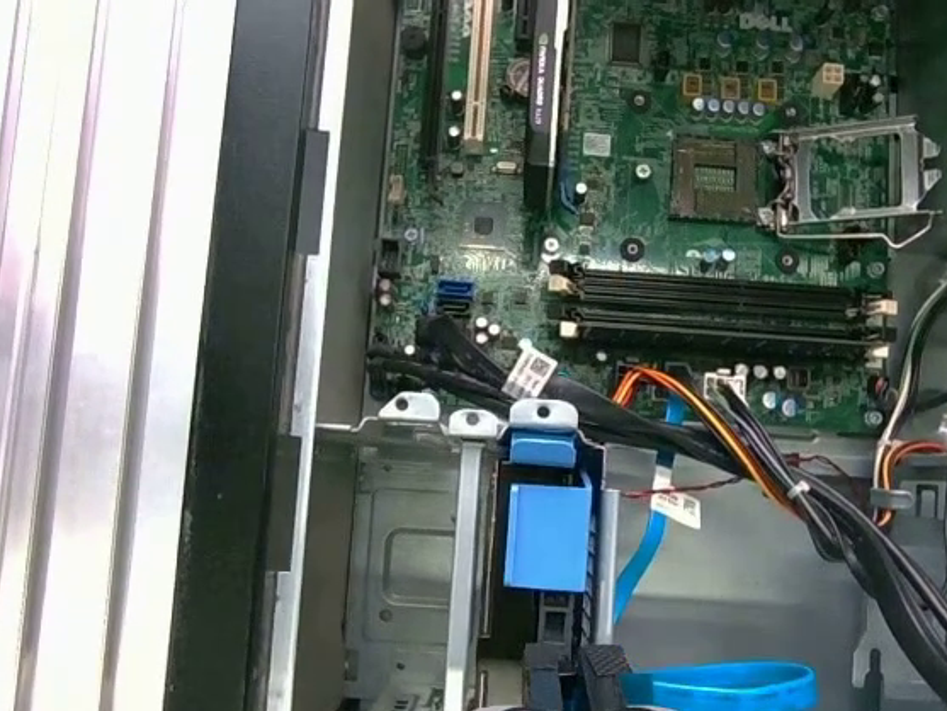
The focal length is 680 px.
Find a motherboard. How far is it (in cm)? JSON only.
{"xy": [629, 182], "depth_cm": 32.5}
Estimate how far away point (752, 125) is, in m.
0.327
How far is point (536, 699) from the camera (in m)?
0.135
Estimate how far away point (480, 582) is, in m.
0.175
